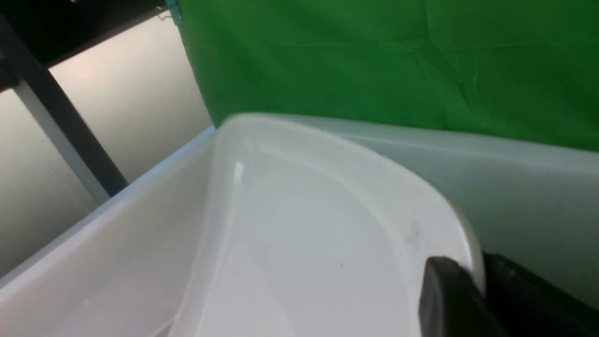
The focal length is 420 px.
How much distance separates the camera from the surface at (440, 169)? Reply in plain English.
The range from the camera to the surface at (440, 169) is 0.314 m.
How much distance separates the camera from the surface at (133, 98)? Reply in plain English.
The range from the camera to the surface at (133, 98) is 0.991 m.
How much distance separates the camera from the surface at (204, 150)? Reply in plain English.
The range from the camera to the surface at (204, 150) is 0.436 m.
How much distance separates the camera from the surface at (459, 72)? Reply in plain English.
The range from the camera to the surface at (459, 72) is 0.290 m.
